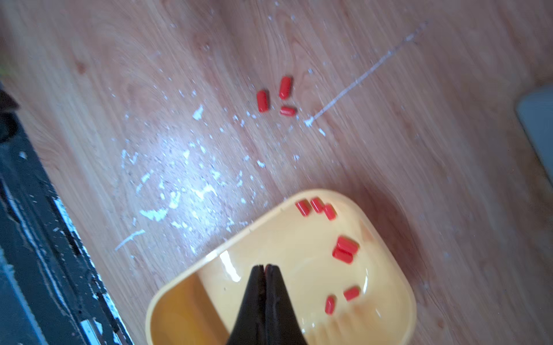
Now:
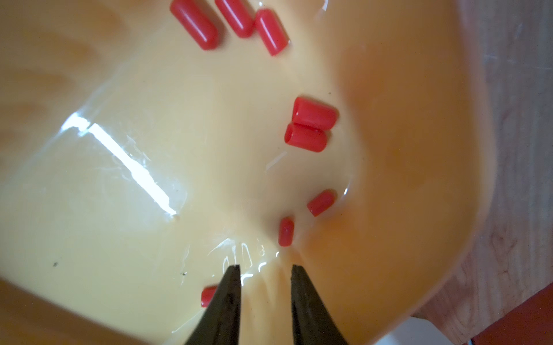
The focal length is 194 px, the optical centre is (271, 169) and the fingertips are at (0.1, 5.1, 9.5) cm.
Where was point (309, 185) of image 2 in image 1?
[345, 281]
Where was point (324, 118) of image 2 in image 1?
[352, 247]
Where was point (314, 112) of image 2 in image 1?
[347, 243]
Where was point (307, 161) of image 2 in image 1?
[343, 268]
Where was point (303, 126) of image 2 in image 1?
[341, 250]
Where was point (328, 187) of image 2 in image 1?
[355, 283]
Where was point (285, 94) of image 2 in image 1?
[334, 234]
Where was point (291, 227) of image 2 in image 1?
[332, 302]
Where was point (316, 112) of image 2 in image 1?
[348, 243]
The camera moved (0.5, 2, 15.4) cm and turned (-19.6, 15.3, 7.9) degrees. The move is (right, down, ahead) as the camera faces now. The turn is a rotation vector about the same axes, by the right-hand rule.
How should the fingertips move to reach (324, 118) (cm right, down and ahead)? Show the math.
In image 1: (352, 247)
Lens distortion: small, but non-square pixels can throw off triangulation
Depth: about 10.8 cm
Right of the camera = (x - centre x) * depth / focal length = (324 - 271) * 10.8 / 194 = 3.0 cm
Down from the camera = (y - centre y) * depth / focal length = (118 - 169) * 10.8 / 194 = -2.8 cm
From the fingertips = (right, down, depth) - fingertips = (3.0, -2.8, 10.8) - (0.1, 5.1, 9.5) = (2.9, -7.9, 1.3) cm
Would the fingertips close on that exact spot? no
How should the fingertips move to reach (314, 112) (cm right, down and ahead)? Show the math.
In image 1: (347, 243)
Lens distortion: small, but non-square pixels can throw off triangulation
Depth: about 10.5 cm
Right of the camera: about 2.3 cm
Down from the camera: about -2.9 cm
From the fingertips = (right, down, depth) - fingertips = (2.3, -2.9, 10.5) - (0.1, 5.1, 9.5) = (2.2, -8.0, 1.0) cm
Would the fingertips close on that exact spot? no
